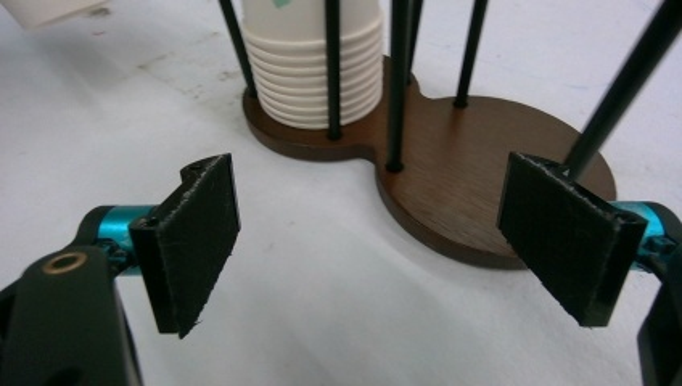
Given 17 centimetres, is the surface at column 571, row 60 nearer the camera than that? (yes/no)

No.

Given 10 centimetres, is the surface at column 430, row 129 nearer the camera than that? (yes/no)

No.

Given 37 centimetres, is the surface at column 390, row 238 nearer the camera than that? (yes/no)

Yes.

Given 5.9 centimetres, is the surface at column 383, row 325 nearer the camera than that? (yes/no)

No.

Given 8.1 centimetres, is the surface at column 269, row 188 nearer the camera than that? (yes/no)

No.

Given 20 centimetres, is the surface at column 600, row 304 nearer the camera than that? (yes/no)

Yes.

